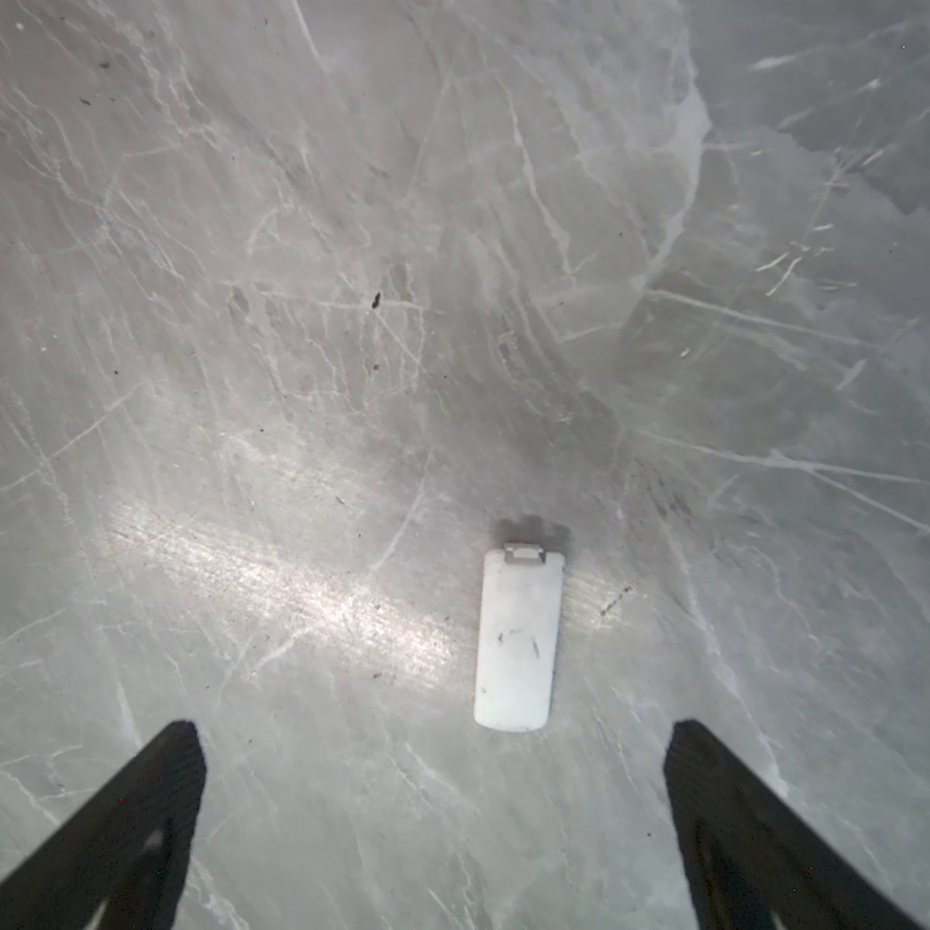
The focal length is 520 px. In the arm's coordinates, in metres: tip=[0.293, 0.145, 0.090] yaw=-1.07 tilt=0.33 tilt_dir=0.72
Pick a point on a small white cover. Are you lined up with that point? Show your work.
Small white cover: pixel (518, 640)
Going straight down, the gripper lands at: (454, 577)
Error right in the picture ≈ 0.021 m
Error up in the picture ≈ -0.016 m
Picture right, in the arm's axes = (cos(yaw), sin(yaw)) = (cos(-1.07), sin(-1.07)) = (0.480, -0.877)
Picture up, in the arm's axes = (-sin(yaw), cos(yaw)) = (0.877, 0.480)
Move = error right · picture right + error up · picture up = 0.021 · (0.480, -0.877) + (-0.016) · (0.877, 0.480) = (-0.004, -0.026) m
Target = tip + move = (0.293, 0.145) + (-0.004, -0.026) = (0.289, 0.119) m
Distance to move = √((-0.004)² + (-0.026)²) = 0.026 m
Lined up (within 0.02 m)? 0.026 ≥ 0.02, so no
